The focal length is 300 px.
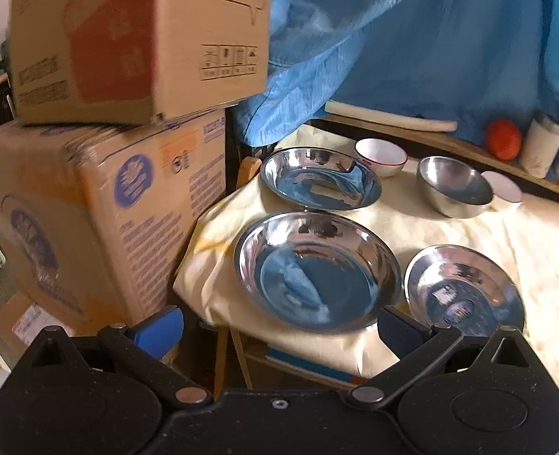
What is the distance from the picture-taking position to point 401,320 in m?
0.113

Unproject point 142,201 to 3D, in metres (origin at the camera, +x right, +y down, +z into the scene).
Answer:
(-0.113, -0.022, 0.232)

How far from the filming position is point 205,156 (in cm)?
31.4

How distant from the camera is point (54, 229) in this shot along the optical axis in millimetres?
227

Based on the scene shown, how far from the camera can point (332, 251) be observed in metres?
0.325

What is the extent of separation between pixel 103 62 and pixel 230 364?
446mm

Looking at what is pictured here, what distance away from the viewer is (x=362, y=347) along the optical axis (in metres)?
0.245

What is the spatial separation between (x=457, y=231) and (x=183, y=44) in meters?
0.395

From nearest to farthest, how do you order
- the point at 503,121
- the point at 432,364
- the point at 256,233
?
the point at 432,364 → the point at 256,233 → the point at 503,121

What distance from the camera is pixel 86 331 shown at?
1.065 feet

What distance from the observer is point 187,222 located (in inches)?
12.16

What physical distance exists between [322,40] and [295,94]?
0.425 ft

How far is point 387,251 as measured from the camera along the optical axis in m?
0.308

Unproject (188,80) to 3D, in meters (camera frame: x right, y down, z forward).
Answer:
(-0.064, -0.103, 0.188)

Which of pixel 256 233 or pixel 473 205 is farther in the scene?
pixel 473 205

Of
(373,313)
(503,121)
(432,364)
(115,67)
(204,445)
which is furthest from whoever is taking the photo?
(503,121)

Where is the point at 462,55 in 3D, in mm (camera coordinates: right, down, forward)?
(307, -292, 379)

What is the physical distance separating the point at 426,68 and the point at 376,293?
399mm

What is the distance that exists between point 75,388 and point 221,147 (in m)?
0.323

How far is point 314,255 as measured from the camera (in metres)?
0.323

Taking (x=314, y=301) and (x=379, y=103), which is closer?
(x=314, y=301)

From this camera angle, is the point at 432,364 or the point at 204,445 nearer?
the point at 204,445

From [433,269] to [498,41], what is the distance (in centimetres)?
39.7
